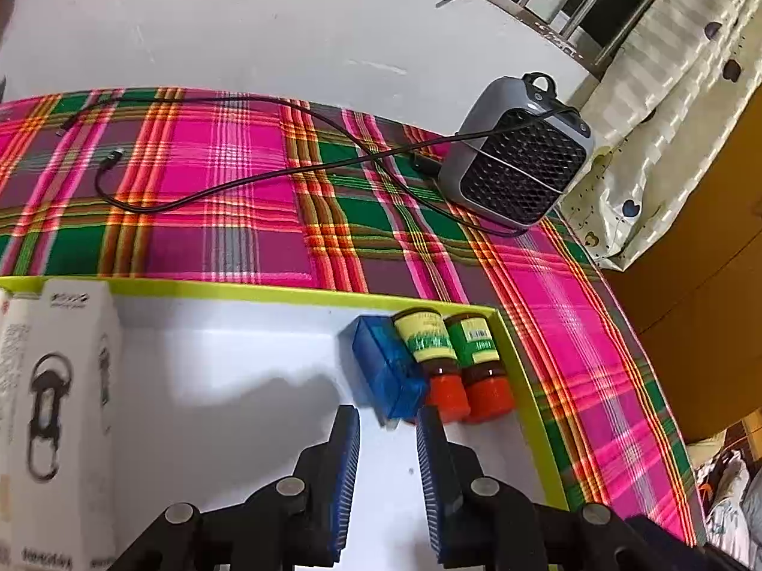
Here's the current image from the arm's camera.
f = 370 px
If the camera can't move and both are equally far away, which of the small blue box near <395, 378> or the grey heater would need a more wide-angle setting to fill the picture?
The grey heater.
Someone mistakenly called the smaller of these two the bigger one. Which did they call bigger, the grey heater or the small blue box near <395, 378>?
The small blue box.
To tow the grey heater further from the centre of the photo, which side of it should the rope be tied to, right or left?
Right.
